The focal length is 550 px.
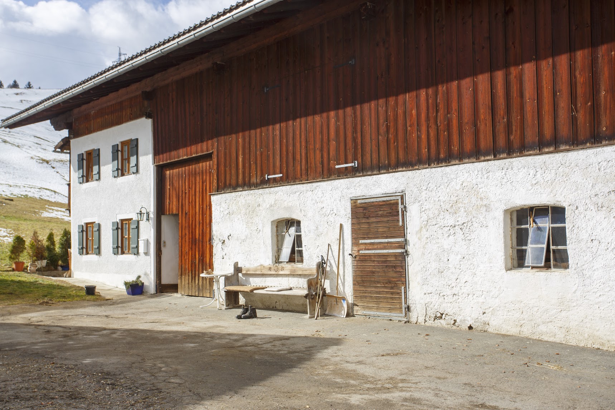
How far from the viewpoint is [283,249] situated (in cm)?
1080

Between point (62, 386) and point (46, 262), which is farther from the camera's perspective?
point (46, 262)

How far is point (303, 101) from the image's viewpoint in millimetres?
10305

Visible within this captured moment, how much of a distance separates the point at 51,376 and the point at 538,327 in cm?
575

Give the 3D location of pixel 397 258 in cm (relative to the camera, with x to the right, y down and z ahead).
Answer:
(144, 86, 876)

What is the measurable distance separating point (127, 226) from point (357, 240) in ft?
27.1

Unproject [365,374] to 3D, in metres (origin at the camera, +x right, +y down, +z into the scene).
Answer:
(0.58, 1.69, 5.48)

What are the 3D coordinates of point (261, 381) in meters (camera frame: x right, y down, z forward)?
(-0.43, 1.67, 5.16)

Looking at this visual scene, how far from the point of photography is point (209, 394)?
15.4 feet

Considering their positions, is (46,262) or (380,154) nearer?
(380,154)

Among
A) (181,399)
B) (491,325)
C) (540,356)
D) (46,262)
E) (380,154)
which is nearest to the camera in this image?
(181,399)

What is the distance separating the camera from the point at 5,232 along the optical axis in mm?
29156

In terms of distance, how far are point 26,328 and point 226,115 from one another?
18.9 ft

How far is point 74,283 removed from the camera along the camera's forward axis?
51.5 ft

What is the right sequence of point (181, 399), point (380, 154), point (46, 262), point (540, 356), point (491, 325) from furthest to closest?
point (46, 262) > point (380, 154) > point (491, 325) > point (540, 356) > point (181, 399)

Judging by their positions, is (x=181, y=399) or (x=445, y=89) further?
(x=445, y=89)

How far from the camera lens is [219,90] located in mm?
12117

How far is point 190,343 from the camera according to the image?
7.26 meters

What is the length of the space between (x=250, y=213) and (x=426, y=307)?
4.41 metres

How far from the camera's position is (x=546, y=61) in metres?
7.19

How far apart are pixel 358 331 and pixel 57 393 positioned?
4.38 m

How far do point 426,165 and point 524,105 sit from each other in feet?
5.46

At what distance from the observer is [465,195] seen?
26.0ft
